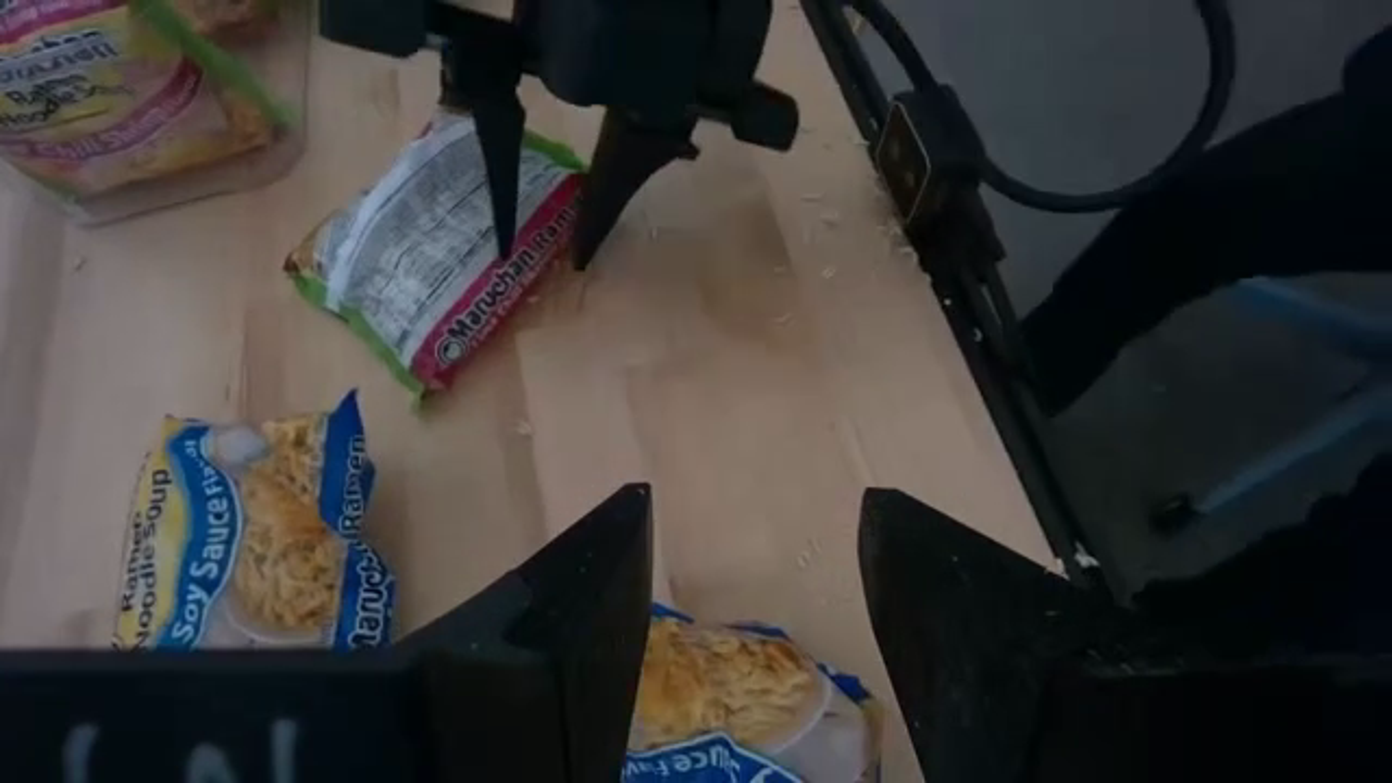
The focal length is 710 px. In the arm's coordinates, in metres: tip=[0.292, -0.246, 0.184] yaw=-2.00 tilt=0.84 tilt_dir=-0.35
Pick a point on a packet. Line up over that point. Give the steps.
Packet: at (253, 573)
Going straight down, the gripper lands at: (767, 655)
Error right in the image ≈ -0.191 m
Error up in the image ≈ 0.029 m
Image right, in the arm's axes = (cos(yaw), sin(yaw)) = (cos(-2.00), sin(-2.00)) = (-0.416, -0.909)
Image up, in the arm's axes = (-sin(yaw), cos(yaw)) = (0.909, -0.416)
Move = error right × image right + error up × image up = -0.191 × (-0.416, -0.909) + 0.029 × (0.909, -0.416) = (0.106, 0.162) m
Target = tip + move = (0.292, -0.246) + (0.106, 0.162) = (0.398, -0.084) m
Distance to move = √(0.106² + 0.162²) = 0.194 m
Already lined up (within 0.02 m)? 0.194 ≥ 0.02, so no
